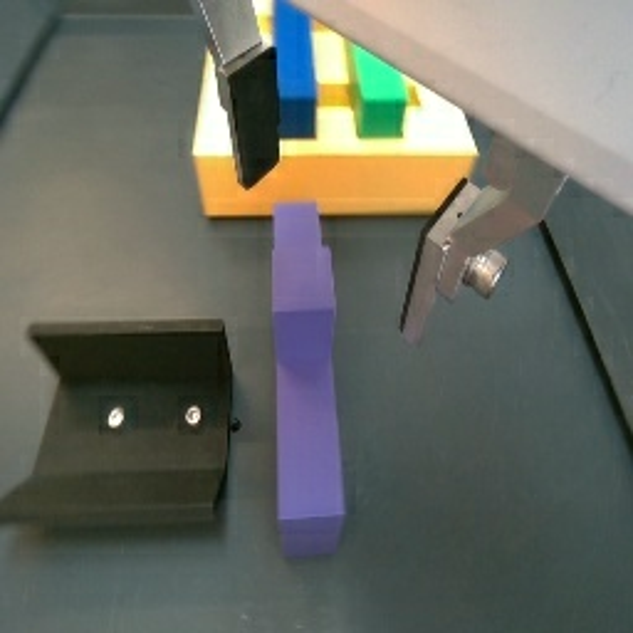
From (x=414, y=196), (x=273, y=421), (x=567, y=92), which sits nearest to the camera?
(x=567, y=92)

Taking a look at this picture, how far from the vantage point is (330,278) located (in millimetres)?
191

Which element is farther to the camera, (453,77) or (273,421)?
(273,421)

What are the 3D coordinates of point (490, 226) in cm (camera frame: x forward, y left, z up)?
(9.9, -4.7, 1.7)

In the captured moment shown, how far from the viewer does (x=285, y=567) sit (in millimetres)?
224

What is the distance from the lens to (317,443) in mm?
188

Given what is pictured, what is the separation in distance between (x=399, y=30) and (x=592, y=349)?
312mm

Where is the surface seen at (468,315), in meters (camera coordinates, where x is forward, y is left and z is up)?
(0.309, -0.128, 0.000)

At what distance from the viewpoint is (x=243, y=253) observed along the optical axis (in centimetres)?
33.0

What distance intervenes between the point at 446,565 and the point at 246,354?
16.7 centimetres

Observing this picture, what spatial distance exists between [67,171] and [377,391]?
33.0cm

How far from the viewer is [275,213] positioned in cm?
25.7

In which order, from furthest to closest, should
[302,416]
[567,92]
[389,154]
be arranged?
[389,154]
[302,416]
[567,92]

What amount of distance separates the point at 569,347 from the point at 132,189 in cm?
39.0

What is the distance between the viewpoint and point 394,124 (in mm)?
312

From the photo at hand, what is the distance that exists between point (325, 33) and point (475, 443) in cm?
32.6

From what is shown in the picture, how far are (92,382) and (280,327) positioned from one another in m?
0.157

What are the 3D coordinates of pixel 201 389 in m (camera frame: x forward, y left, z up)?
(0.265, 0.074, -0.038)

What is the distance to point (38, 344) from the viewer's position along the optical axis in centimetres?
23.6

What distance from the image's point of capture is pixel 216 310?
303 millimetres

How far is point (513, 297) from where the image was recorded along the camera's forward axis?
1.044 feet

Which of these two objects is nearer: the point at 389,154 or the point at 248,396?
the point at 248,396

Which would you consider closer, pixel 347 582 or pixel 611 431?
pixel 347 582
